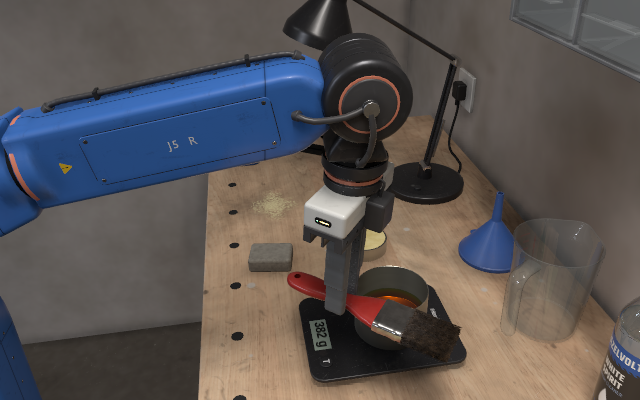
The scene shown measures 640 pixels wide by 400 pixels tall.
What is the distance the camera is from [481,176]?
1.23 m

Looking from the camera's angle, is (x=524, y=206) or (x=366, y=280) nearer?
(x=366, y=280)

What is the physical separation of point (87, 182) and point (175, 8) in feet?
3.83

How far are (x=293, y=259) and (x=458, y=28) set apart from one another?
0.71 m

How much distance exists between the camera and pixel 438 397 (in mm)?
716

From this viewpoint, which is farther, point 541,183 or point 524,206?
point 524,206

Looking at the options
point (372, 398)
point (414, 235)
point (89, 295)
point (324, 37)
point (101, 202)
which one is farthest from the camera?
point (89, 295)

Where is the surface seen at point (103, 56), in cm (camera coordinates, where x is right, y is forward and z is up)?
(-62.5, 158.0, 41.4)

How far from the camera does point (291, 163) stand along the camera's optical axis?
131.7 cm

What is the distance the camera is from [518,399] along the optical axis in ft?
2.33

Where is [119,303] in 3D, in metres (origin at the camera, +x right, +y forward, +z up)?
(-0.741, 2.025, -0.383)

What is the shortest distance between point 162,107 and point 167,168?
62mm

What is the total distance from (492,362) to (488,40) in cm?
69.1

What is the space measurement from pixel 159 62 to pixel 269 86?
124.5 cm

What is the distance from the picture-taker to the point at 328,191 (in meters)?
0.57

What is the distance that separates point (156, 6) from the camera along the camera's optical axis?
1.53 m

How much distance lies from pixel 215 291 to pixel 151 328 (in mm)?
1321

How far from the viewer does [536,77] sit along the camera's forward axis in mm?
978

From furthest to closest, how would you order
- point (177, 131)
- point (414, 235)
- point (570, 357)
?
point (414, 235) → point (570, 357) → point (177, 131)

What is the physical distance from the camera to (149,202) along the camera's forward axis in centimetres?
183.6

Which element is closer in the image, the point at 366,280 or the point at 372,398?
the point at 372,398

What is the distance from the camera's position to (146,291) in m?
2.02

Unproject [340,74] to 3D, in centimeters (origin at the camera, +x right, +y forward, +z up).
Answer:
(1.8, 47.8, 10.9)
